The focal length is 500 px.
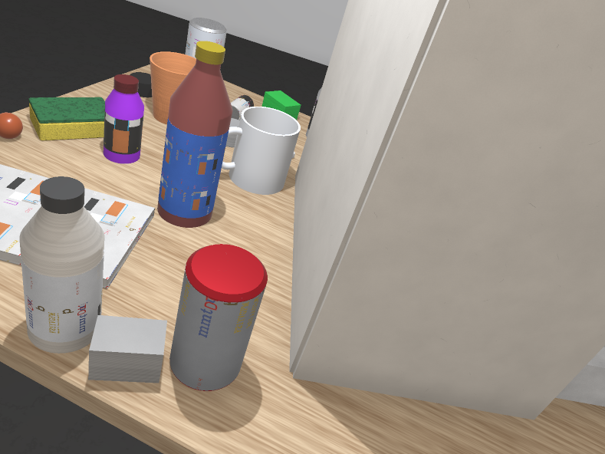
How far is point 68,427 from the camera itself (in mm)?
1010

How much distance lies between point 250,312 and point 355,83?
9.31 inches

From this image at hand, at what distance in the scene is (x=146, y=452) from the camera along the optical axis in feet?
3.322

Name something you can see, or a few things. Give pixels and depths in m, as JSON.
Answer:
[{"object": "bottle", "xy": [123, 121], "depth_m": 0.648}, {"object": "can", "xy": [216, 315], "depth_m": 0.381}, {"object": "block", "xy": [126, 349], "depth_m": 0.409}]

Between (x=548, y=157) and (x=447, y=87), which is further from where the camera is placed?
(x=548, y=157)

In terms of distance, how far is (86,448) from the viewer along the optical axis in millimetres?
987

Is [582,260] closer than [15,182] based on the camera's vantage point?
Yes

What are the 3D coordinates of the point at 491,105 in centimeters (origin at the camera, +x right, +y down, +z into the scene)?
(12.0, -7.7, 31.5)

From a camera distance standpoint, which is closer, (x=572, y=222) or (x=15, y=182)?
(x=572, y=222)

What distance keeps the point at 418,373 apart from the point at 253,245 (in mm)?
255

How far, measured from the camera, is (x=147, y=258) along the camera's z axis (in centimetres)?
55.4

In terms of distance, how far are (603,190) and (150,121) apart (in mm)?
655

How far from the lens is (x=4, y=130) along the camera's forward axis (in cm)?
64.0

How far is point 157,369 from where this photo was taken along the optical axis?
425mm

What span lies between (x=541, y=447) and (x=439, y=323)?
18.8 cm

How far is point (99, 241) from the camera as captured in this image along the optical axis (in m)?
0.396

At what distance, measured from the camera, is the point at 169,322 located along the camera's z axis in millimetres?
492

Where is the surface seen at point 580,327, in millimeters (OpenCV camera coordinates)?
(242, 87, 435)
